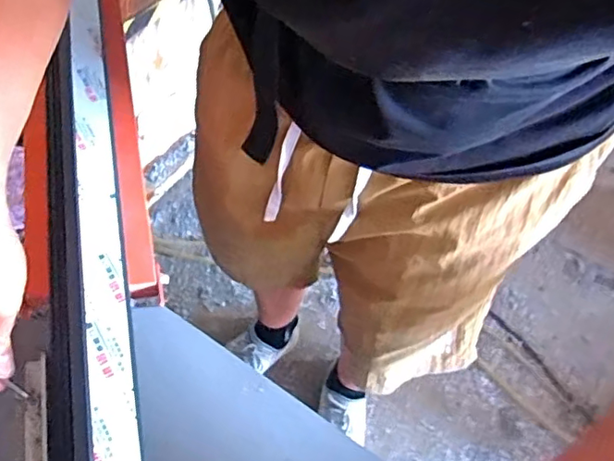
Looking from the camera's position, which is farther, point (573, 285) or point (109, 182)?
point (573, 285)

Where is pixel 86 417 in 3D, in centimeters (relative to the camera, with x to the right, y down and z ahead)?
(-15.3, 13.0, 36.4)

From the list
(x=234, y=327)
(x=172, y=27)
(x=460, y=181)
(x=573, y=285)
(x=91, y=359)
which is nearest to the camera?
(x=91, y=359)

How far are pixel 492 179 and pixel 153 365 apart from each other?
340 mm

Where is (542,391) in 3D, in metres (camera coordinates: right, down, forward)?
(0.517, 0.371, 1.399)

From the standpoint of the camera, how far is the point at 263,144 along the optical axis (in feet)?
1.586

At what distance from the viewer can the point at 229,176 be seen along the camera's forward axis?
0.663 m

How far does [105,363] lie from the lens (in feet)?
1.257

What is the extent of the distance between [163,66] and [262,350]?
627mm

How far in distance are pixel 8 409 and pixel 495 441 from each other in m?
1.157

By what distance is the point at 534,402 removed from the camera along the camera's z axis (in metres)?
1.384

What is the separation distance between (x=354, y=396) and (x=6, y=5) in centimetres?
100.7

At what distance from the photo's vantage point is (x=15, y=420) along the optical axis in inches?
15.77

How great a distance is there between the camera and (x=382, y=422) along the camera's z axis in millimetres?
1287

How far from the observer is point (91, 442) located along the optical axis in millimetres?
354

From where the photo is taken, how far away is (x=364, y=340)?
75.6 centimetres

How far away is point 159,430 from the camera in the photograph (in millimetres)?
435

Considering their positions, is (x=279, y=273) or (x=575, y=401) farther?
(x=575, y=401)

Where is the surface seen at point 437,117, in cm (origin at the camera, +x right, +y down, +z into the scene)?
(8.5, -7.6, 42.3)

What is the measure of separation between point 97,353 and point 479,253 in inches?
15.24

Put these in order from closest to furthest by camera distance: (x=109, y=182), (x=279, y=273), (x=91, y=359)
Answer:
(x=91, y=359), (x=109, y=182), (x=279, y=273)

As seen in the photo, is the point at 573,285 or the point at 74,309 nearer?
the point at 74,309

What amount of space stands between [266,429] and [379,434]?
0.895m
